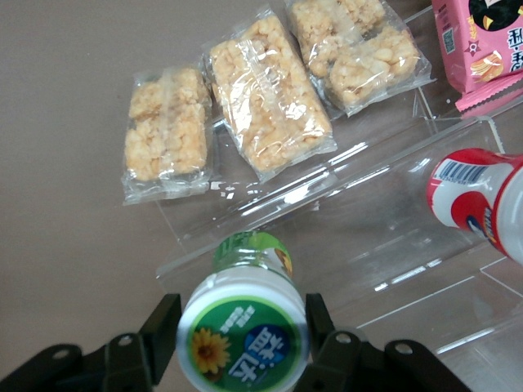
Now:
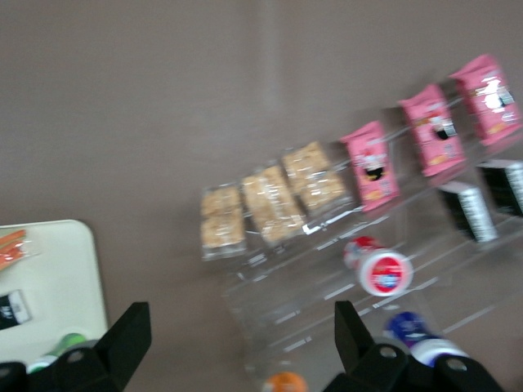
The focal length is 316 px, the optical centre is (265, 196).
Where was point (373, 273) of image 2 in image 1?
out of view
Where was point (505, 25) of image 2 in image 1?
out of view
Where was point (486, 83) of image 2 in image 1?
out of view
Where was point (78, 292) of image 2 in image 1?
out of view
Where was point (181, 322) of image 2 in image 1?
[107, 322]
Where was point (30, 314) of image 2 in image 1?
out of view
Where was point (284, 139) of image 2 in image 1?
out of view
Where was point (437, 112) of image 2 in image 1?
out of view
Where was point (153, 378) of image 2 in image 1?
out of view
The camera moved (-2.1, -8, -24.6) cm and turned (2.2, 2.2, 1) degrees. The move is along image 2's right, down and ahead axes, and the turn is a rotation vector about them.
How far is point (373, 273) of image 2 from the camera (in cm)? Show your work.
In image 1: out of view, so can't triangulate
Depth by eye ≈ 36.8 cm
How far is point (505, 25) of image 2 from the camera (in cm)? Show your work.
In image 1: out of view, so can't triangulate
Depth by eye ≈ 50.3 cm
